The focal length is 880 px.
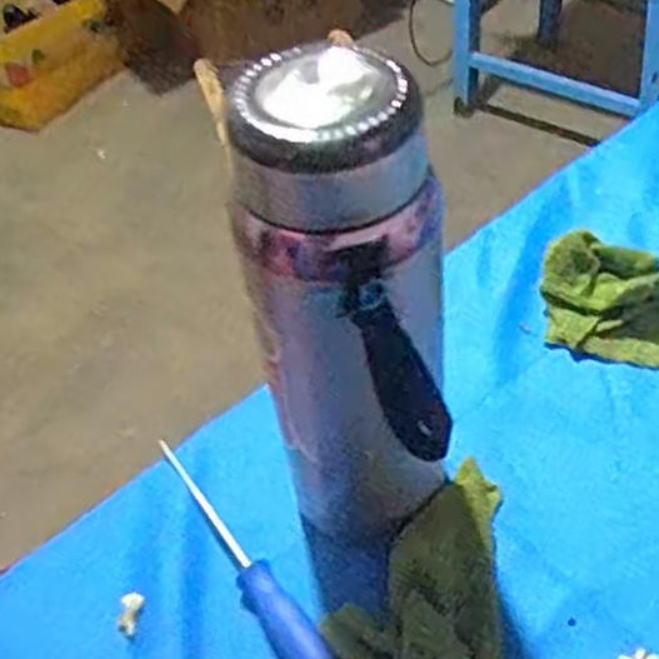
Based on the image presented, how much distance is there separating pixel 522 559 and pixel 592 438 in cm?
8.9

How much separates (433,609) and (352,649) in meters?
0.041

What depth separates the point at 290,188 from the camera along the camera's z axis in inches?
11.82

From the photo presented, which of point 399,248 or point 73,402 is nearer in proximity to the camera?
point 399,248

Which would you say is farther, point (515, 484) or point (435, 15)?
point (435, 15)

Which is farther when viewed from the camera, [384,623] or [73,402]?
[73,402]

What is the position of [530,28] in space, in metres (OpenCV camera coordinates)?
(0.442, -0.659, 1.925)

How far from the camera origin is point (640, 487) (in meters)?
0.453

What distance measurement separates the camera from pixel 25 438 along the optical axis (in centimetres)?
141.4

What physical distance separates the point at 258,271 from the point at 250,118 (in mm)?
69

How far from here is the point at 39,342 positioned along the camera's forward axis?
58.13 inches

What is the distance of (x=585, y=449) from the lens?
0.470 m

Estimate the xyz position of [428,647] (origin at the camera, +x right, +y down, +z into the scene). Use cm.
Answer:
(4.3, 14.0, 37.9)

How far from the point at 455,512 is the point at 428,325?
0.391 feet

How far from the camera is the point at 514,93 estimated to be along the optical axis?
1798mm

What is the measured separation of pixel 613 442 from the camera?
1.551 ft

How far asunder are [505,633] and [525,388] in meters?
0.151

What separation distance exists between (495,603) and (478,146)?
1.552 m

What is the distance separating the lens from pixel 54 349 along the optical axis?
1475 millimetres

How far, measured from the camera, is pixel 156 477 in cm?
47.5

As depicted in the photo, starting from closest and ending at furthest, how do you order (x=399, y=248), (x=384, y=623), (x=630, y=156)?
1. (x=399, y=248)
2. (x=384, y=623)
3. (x=630, y=156)

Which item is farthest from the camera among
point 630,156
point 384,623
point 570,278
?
point 630,156

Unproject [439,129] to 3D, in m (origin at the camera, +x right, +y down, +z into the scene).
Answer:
(0.227, -0.411, 1.812)
